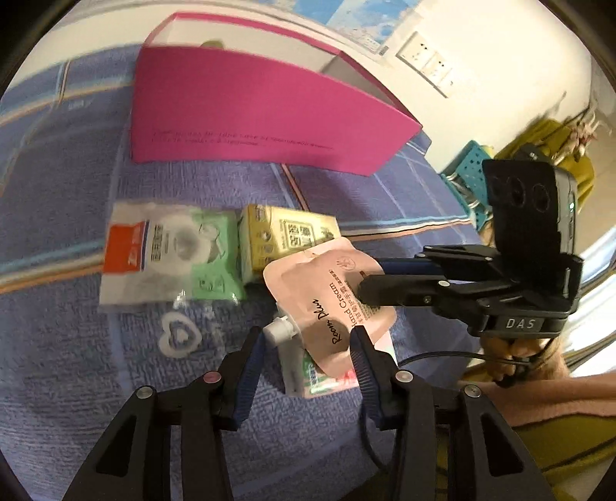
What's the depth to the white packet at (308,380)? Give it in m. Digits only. 0.112
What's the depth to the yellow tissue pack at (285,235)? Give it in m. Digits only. 0.151
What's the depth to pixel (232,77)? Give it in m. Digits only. 0.117
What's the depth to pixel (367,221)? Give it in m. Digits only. 0.247
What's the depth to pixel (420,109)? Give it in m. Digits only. 0.491
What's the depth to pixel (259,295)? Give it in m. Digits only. 0.149
